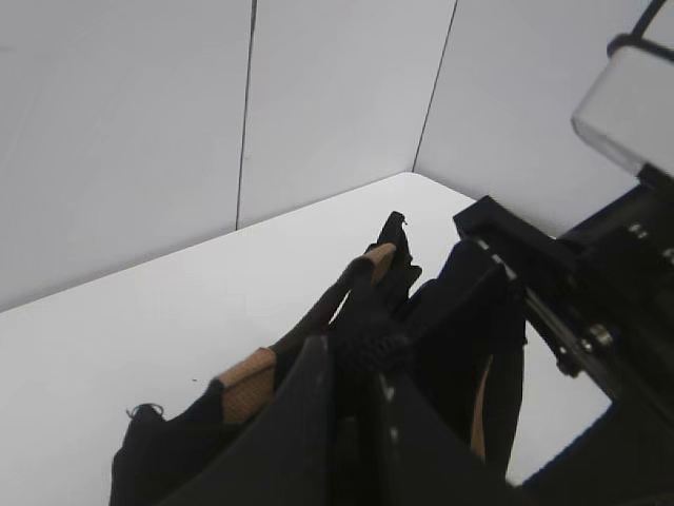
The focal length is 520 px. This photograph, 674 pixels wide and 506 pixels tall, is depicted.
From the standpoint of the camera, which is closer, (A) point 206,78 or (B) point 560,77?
(A) point 206,78

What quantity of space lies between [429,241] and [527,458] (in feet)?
1.01

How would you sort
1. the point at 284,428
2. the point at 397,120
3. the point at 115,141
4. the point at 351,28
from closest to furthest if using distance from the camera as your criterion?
the point at 284,428 < the point at 115,141 < the point at 351,28 < the point at 397,120

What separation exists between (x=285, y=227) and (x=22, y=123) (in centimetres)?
30.9

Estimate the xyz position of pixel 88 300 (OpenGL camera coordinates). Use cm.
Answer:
(-23.3, -5.8, -48.4)

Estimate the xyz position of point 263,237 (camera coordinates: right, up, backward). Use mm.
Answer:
(-91, 1, -616)

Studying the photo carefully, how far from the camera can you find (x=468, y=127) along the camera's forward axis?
85.1cm

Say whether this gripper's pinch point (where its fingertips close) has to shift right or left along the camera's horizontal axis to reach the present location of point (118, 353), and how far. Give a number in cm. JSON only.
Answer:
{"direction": "left", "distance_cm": 18.8}

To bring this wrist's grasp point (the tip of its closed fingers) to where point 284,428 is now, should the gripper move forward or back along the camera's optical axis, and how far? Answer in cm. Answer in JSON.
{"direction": "back", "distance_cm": 4.1}

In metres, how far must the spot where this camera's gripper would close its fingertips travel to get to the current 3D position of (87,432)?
0.33

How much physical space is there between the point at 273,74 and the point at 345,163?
0.698 ft

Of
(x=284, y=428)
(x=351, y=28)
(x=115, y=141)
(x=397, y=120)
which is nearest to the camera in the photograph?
(x=284, y=428)

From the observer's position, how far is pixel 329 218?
2.223 ft

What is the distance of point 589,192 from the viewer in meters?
0.77

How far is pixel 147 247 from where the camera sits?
1.793 ft

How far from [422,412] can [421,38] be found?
744 millimetres

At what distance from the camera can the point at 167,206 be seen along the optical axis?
0.54 m

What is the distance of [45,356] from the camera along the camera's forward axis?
0.42 metres

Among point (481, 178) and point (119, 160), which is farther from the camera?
point (481, 178)

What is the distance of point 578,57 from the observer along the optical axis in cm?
71.0

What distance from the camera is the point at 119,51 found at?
1.399 feet

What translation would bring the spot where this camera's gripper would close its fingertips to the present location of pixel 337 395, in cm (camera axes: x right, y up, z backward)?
(-0.3, 0.4, 2.6)

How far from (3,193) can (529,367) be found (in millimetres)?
479

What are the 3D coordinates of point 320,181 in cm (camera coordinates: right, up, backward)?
(-2.8, 7.9, -72.4)

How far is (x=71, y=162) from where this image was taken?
17.40 inches

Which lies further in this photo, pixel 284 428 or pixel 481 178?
pixel 481 178

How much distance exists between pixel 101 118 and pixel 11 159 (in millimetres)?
77
